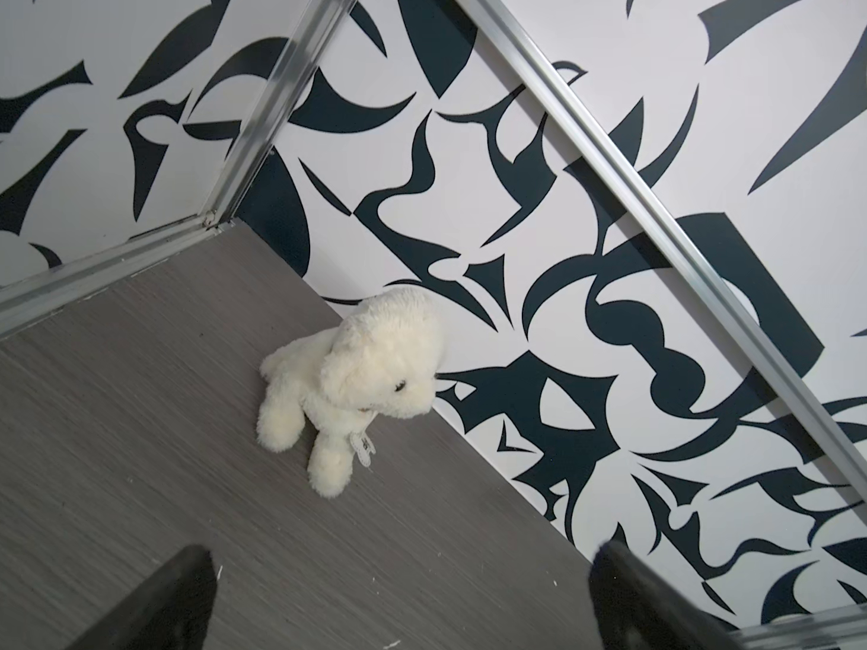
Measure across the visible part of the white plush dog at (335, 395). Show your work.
Real size ≈ 22.6 cm
Edges: (273, 452), (436, 303)
Apparent size = sqrt((436 - 273)^2 + (452 - 303)^2) = 221 px
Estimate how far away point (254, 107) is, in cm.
53.2
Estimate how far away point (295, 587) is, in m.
0.362
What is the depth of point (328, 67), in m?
0.515
